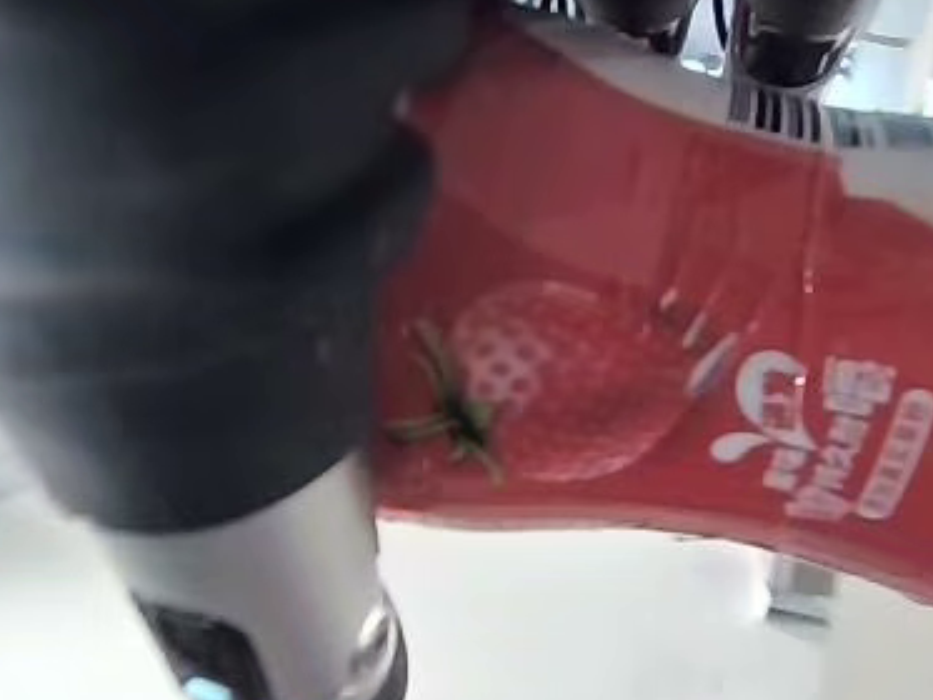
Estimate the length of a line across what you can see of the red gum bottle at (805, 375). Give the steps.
Actual size ~ 4.9 cm
Edge pixels: (774, 547), (854, 112)
Size in pixels = sqrt((854 - 774)**2 + (547 - 112)**2) = 442 px
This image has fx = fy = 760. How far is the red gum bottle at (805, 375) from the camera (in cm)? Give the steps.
Depth = focal length * actual size / size in pixels = 760 * 4.9 / 442 = 8.4 cm
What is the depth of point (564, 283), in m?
0.076
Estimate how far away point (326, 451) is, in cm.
6.8
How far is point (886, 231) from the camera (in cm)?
7.9
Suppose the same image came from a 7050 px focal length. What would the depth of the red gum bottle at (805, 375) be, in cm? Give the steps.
Depth = focal length * actual size / size in pixels = 7050 * 4.9 / 442 = 78.2 cm
